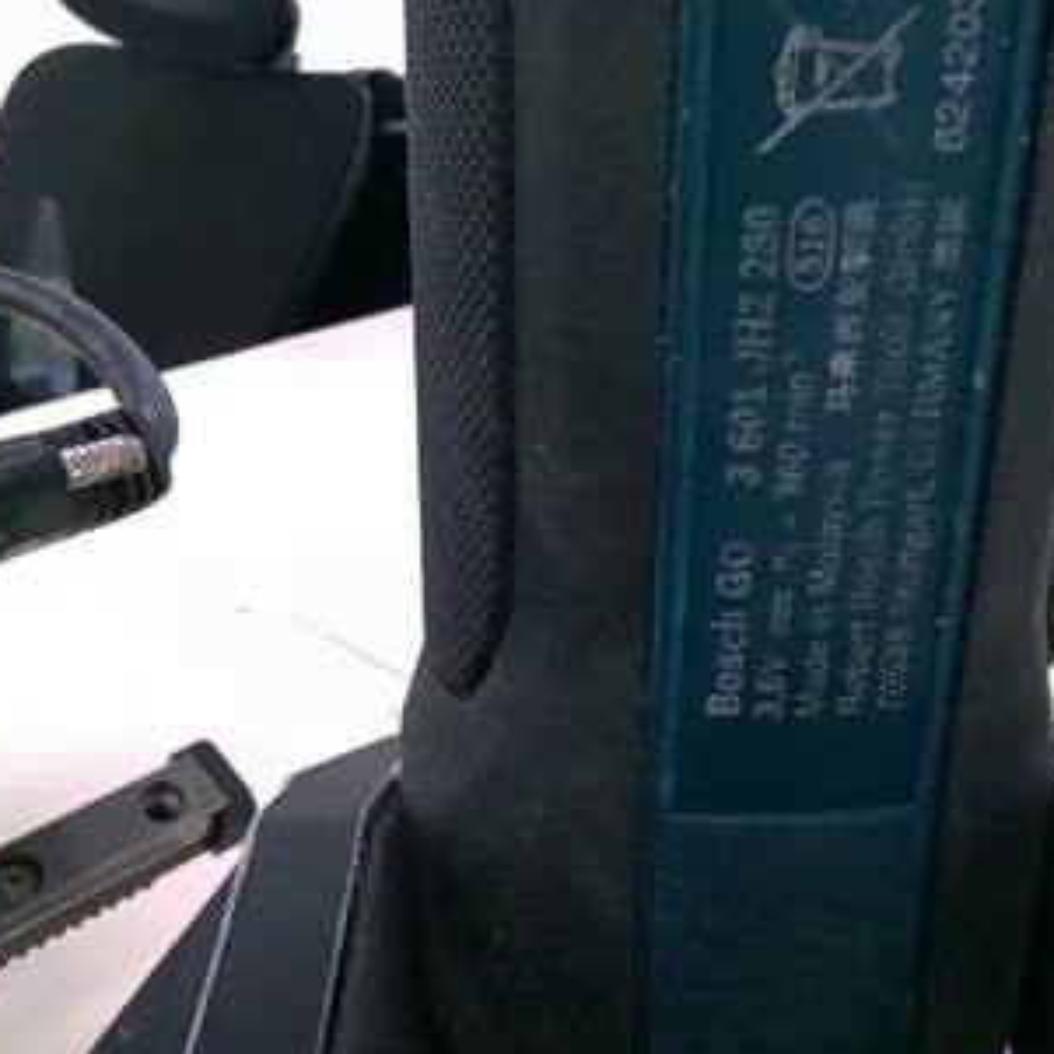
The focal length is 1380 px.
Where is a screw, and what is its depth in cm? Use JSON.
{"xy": [19, 880], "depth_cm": 16.1}
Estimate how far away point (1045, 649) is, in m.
0.07
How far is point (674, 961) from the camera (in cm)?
7.3
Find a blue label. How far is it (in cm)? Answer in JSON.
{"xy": [859, 15], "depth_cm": 5.8}
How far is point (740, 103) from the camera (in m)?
0.06
